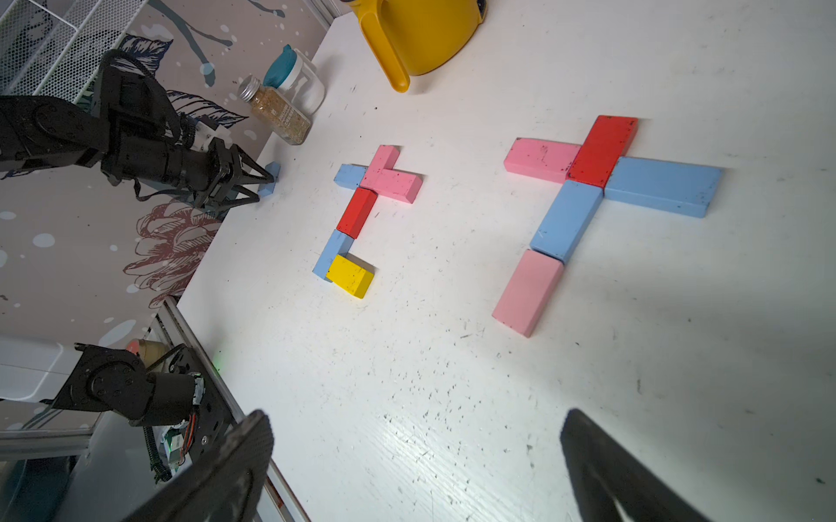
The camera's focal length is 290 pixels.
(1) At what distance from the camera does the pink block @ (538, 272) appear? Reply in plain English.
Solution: 228 millimetres or so.
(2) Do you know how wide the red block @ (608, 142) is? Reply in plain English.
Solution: I'd say 30 millimetres.
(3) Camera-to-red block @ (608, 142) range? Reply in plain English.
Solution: Around 236 millimetres.
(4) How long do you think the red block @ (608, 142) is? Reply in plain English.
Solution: Best guess, 60 millimetres.
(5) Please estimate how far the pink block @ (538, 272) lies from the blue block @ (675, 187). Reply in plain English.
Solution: approx 103 millimetres
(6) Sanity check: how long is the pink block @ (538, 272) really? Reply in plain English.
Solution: It measures roughly 60 millimetres.
